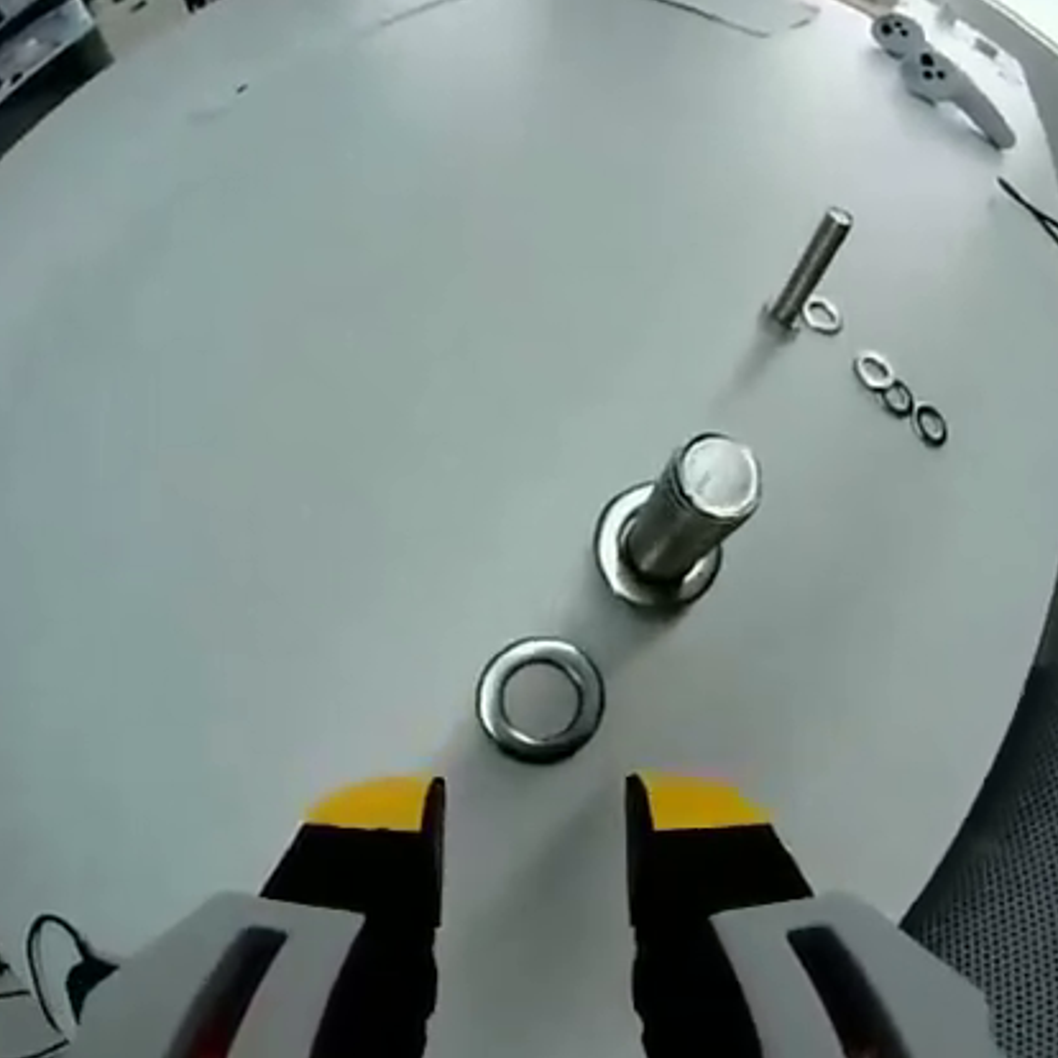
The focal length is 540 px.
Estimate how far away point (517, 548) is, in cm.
16.1
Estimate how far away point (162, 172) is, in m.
0.234
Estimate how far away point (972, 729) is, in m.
0.140
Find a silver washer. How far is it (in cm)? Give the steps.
Location: (563, 658)
Opposite edges: (479, 700), (604, 700)
Size in pixels = 604 - 479 = 125 px
True size ~ 3.6 cm
Depth = focal length * true size / size in pixels = 540 * 3.6 / 125 = 15.6 cm
